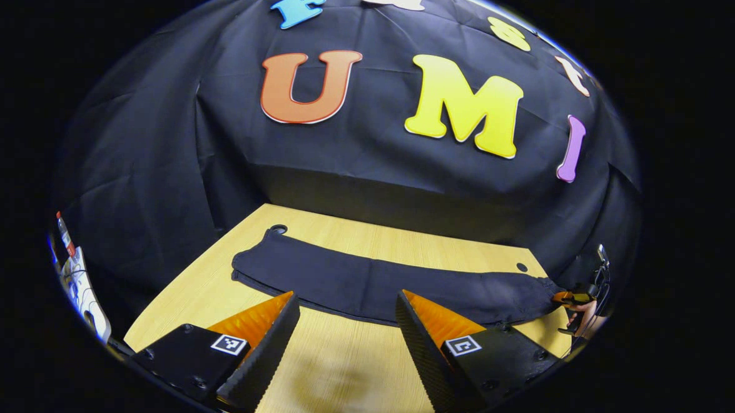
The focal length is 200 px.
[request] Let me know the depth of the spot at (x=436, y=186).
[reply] That's 553 mm.
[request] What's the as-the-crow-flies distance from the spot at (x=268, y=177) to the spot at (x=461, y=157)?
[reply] Best guess: 599 mm.
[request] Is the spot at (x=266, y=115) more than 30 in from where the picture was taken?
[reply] no
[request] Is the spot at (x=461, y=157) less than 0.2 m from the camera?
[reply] no
